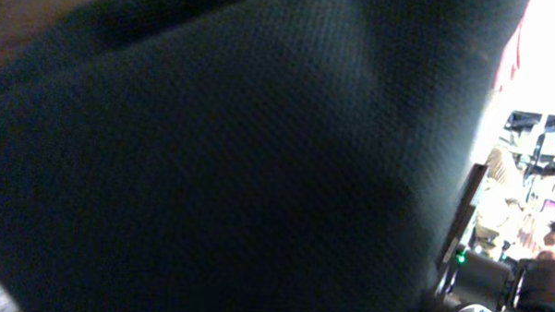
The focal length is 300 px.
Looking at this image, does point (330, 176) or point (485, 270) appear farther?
point (485, 270)

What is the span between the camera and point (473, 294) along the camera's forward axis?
0.376m

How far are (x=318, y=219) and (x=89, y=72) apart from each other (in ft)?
0.202

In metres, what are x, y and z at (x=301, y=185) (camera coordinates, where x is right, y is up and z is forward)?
(0.005, -0.006, 0.067)

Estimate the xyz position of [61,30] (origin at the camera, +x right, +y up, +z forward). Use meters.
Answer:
(-0.048, 0.028, 0.067)

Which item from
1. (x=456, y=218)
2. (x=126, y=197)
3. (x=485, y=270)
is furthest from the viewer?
(x=456, y=218)

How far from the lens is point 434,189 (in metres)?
0.069

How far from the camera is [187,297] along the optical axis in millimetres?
63

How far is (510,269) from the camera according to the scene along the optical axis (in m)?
0.369

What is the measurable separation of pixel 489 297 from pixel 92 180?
459 millimetres

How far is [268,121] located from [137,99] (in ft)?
0.098

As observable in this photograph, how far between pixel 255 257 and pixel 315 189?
0.020 metres

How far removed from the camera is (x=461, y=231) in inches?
16.66

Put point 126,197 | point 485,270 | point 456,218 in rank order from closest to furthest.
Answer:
point 126,197 < point 485,270 < point 456,218

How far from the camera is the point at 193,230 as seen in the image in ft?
0.206

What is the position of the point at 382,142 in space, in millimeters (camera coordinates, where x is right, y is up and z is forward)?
(24, 3, 68)

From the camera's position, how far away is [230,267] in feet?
0.207

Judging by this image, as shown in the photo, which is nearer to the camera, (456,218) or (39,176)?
(39,176)

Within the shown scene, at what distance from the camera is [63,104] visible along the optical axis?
65mm

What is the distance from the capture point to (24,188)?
6.4 cm

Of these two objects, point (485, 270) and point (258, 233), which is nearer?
point (258, 233)
